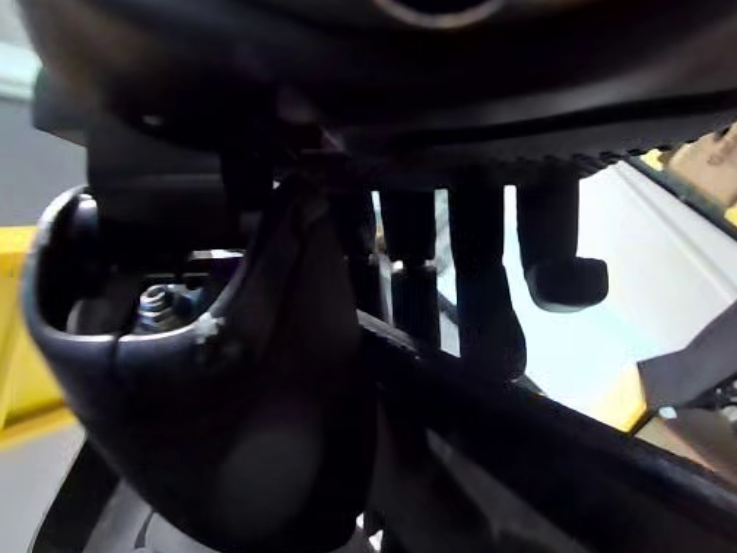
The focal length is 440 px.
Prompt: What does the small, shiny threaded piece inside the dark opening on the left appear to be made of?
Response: Metal

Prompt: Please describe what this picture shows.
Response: The picture shows a close, partly blurred view of dark mechanical-looking parts filling much of the frame, with yellow and pale surfaces visible behind them.

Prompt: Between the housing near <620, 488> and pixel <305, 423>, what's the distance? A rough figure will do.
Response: 4cm

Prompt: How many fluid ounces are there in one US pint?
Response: 16 fluid ounces

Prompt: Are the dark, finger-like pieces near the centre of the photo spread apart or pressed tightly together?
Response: They are spread apart, with narrow gaps visible between them.

